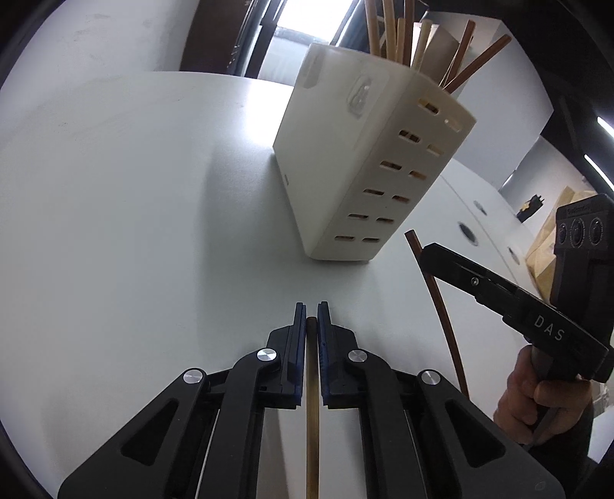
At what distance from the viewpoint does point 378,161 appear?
131mm

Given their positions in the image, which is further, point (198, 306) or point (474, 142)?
point (474, 142)

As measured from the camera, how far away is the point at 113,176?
0.171m

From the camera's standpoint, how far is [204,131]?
279mm

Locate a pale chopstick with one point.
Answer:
(312, 403)

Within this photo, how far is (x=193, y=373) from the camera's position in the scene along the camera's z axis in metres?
0.066

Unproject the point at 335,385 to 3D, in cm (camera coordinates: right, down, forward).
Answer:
(0.9, 4.4, 7.0)

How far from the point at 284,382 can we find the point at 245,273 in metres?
0.108

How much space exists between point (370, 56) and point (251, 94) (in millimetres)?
470

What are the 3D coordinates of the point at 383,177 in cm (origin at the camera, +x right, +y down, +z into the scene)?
(4.8, -4.9, 14.1)

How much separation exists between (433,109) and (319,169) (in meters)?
0.097

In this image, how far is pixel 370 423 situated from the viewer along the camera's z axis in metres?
0.051

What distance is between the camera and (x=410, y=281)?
22.7 centimetres

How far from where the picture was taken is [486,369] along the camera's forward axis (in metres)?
0.186

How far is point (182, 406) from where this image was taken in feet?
0.169

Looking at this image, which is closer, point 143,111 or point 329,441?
point 329,441

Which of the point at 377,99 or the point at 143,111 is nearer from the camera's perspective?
the point at 377,99

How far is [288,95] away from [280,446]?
0.707m
